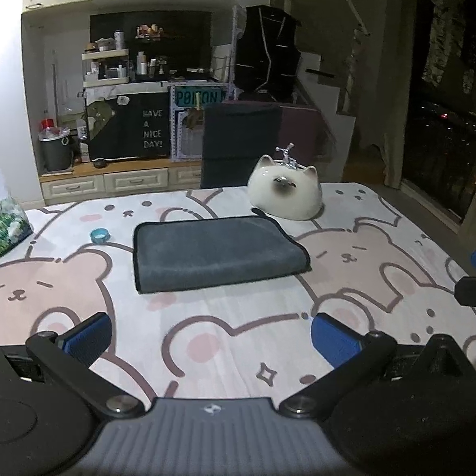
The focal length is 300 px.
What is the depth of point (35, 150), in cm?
187.6
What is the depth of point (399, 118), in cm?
246.6
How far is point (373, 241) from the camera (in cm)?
61.9
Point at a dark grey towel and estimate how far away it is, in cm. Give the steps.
Pixel: (188, 253)
Edges: (133, 258), (302, 246)
Apparent size = sqrt((302 - 133)^2 + (258 - 246)^2) = 169 px
Actual size: about 30.1 cm
Depth = focal length * actual size / apparent size = 300 * 30.1 / 169 = 53.4 cm
